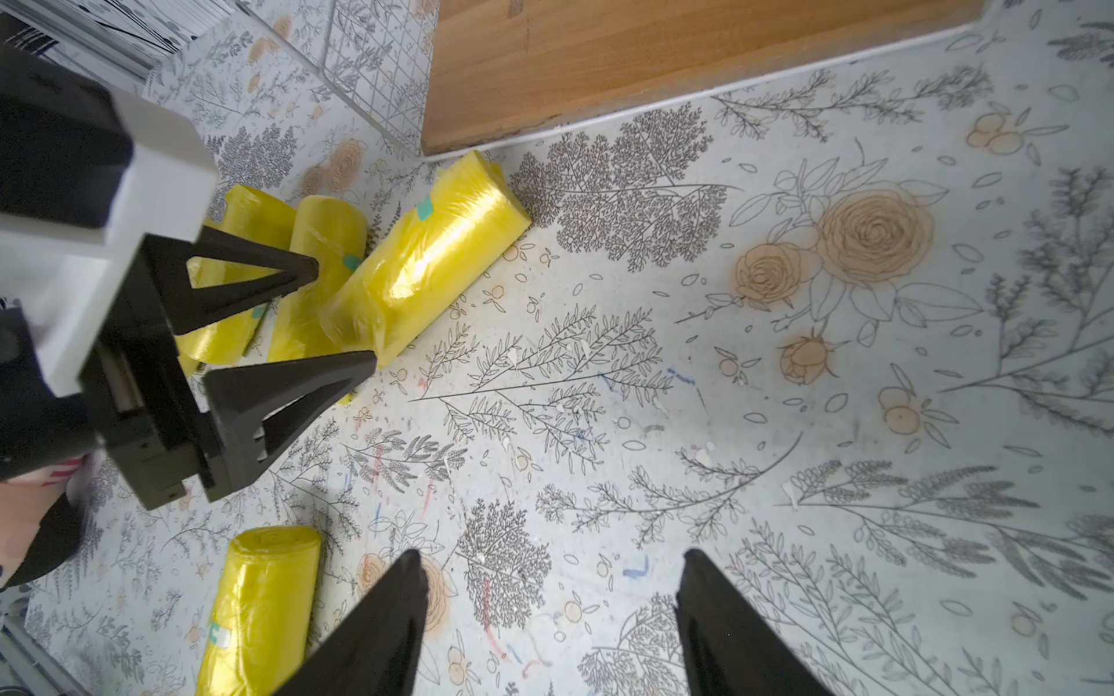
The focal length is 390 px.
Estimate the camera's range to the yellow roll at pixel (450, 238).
In this image, the depth of the yellow roll at pixel (450, 238) is roughly 8.2 in.
